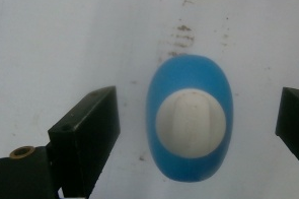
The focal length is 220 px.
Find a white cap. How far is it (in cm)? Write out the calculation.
Pixel: (191, 118)
Opposite edges: (156, 123), (225, 123)
Apparent size = 225 − 156 = 69 px
Actual size ≈ 3.2 cm
Depth = focal length × actual size ÷ apparent size = 220 × 3.2 ÷ 69 = 10.2 cm
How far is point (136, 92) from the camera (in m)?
0.288
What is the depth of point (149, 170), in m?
0.295
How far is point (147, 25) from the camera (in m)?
0.282
